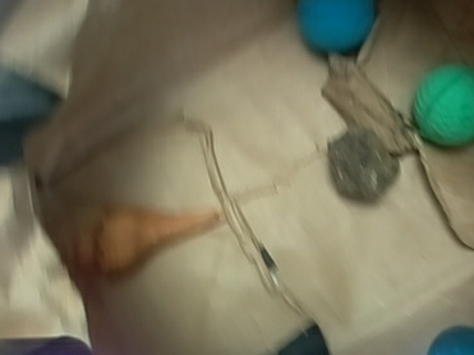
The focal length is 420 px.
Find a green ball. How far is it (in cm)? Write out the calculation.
Position in the image: (455, 104)
Edge pixels: (454, 65), (454, 146)
Apparent span = 146 − 65 = 81 px
Physical span ≈ 3.9 cm
Depth = focal length × physical span ÷ apparent span = 420 × 3.9 ÷ 81 = 20.2 cm
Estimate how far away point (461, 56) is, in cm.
23.0
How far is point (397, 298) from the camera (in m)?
0.225
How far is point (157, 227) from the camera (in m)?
0.221
